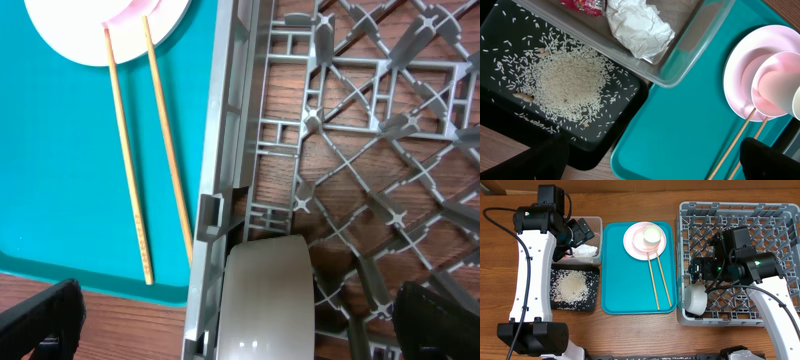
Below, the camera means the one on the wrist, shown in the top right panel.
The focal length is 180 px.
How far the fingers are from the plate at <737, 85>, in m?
0.29
